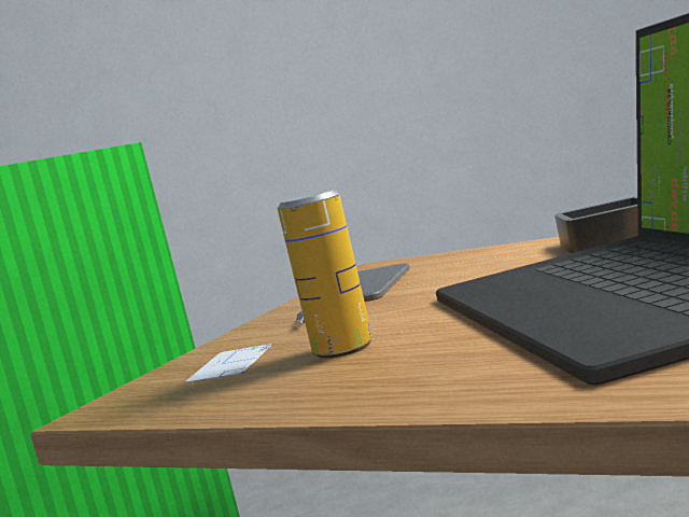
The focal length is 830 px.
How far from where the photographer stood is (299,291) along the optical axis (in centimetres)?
68.8

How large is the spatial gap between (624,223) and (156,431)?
20.91 inches

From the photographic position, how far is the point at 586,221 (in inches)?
34.27

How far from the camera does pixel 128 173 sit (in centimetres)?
128.5

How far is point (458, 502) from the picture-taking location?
2.221 m

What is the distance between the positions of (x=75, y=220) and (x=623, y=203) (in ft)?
2.438

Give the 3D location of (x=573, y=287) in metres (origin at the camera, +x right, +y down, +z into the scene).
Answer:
(0.189, 0.024, 0.687)

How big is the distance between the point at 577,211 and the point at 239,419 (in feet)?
1.684

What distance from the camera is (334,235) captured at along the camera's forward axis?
0.672m

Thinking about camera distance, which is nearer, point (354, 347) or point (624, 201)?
point (354, 347)

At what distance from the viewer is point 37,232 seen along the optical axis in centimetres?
112.9

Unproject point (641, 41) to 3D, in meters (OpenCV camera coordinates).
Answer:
(0.288, -0.211, 0.807)

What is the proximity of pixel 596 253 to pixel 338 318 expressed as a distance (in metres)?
0.276

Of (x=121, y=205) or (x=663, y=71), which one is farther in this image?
(x=121, y=205)

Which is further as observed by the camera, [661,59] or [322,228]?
[661,59]

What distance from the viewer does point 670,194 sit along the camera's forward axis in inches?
30.51

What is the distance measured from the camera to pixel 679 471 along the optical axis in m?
0.418
